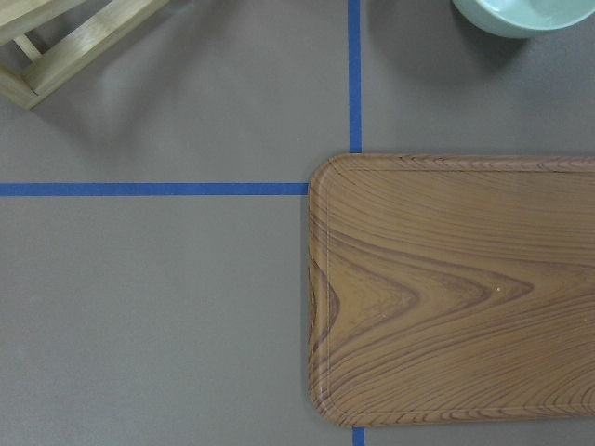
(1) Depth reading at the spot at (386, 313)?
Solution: 34.1 cm.
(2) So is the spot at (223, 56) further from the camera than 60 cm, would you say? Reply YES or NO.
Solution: NO.
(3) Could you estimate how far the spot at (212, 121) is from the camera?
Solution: 34.6 cm.
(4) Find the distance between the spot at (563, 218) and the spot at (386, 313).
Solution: 16.7 cm.
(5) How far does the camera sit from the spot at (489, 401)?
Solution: 34.6 cm.
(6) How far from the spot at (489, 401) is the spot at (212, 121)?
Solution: 31.6 cm.
